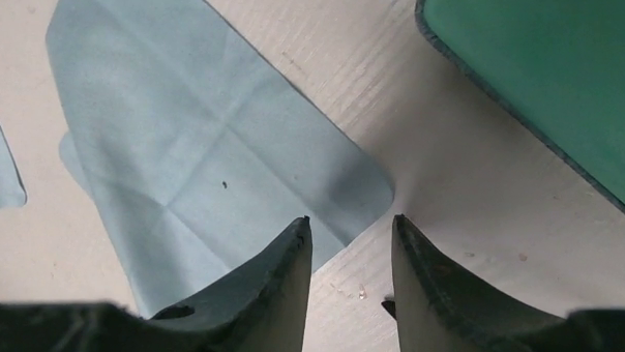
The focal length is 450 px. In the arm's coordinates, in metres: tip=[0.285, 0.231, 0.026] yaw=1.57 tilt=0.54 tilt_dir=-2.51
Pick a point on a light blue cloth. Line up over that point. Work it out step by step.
Light blue cloth: pixel (206, 156)
Where the gripper would land: (359, 213)
Gap right in the picture ≈ -0.061 m
Gap up in the picture ≈ 0.013 m
Picture right, in the arm's axes = (cos(yaw), sin(yaw)) = (cos(1.57), sin(1.57)) = (0.001, 1.000)
Picture up, in the arm's axes = (-sin(yaw), cos(yaw)) = (-1.000, 0.001)
Move = gap right · picture right + gap up · picture up = -0.061 · (0.001, 1.000) + 0.013 · (-1.000, 0.001) = (-0.013, -0.061) m
Goal = tip + move = (0.285, 0.231) + (-0.013, -0.061) = (0.272, 0.170) m
Length of the move = √((-0.013)² + (-0.061)²) = 0.062 m
Already lined up (within 0.02 m)? 0.062 ≥ 0.02, so no
